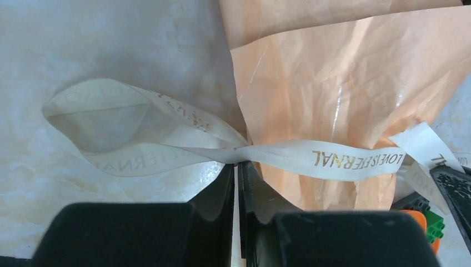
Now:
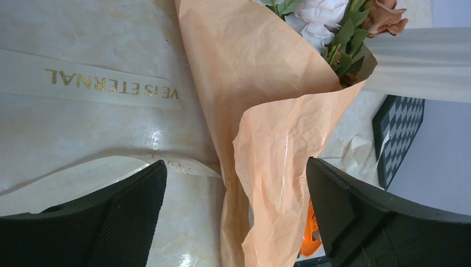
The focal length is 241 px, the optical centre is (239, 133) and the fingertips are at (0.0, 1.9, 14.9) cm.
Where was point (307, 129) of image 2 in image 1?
[372, 78]
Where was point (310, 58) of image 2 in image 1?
out of view
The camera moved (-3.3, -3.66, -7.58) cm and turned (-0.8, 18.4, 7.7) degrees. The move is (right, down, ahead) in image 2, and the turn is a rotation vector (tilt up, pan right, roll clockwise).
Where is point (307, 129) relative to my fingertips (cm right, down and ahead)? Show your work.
Match in image 1: (372, 78)
Lens distortion: small
With the camera's turn undone = (372, 78) rotated by (0.8, -18.4, -7.7) degrees = (277, 70)
Disparity in y = 70 - 129 = -59 px
Pixels from centre = 70 - 133 = -63 px
Depth = (focal length · move down - pixels from centre · move ahead) / disparity = (241 · (-3.66) - (-63) · (-7.58)) / (-59) = (-882.06 - 477.54) / (-59) = -1359.6 / (-59) = 23.0 cm
Right of the camera = (x - centre x) · depth / focal length = (307 - 239) · 23.0 / 241 = 6.5 cm
Down from the camera = (y - centre y) · depth / focal length = (129 - 133) · 23.0 / 241 = -0.4 cm
Offset = (right, down, depth) - fingertips = (6.5, -0.4, 23.0) - (0.0, 1.9, 14.9) = (6.5, -2.3, 8.1) cm
Would closing now pinch that exact spot? no
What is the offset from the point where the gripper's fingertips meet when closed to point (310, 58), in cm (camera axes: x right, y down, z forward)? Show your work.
Match in image 1: out of view, so can't triangulate
Depth by eye ≈ 22.9 cm
Right of the camera = (x - centre x) · depth / focal length = (310 - 239) · 22.9 / 241 = 6.7 cm
Down from the camera = (y - centre y) · depth / focal length = (58 - 133) · 22.9 / 241 = -7.1 cm
Offset = (right, down, depth) - fingertips = (6.7, -7.1, 22.9) - (0.0, 1.9, 14.9) = (6.7, -9.0, 8.0) cm
Would closing now pinch that exact spot? no
